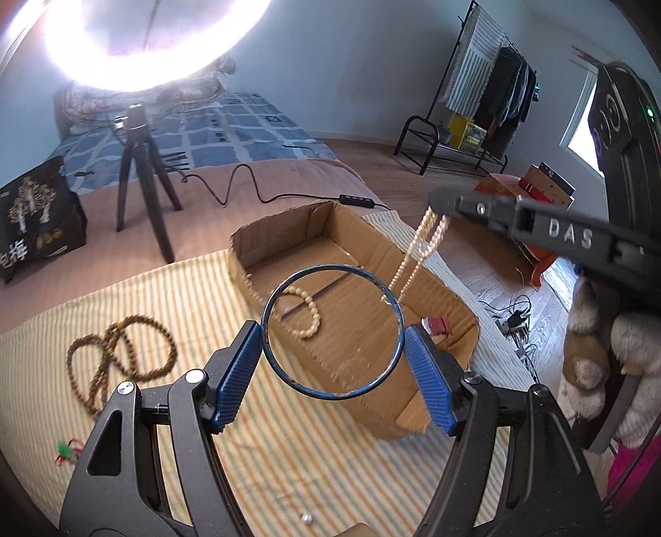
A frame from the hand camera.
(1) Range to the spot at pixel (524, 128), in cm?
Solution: 190.3 cm
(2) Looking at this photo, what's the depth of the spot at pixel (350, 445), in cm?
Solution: 19.0 cm
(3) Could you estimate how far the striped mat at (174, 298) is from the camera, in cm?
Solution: 24.8 cm
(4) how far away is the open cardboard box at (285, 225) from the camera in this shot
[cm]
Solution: 31.1 cm
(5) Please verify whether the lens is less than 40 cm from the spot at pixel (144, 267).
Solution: Yep
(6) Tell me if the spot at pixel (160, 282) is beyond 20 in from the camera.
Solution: Nope
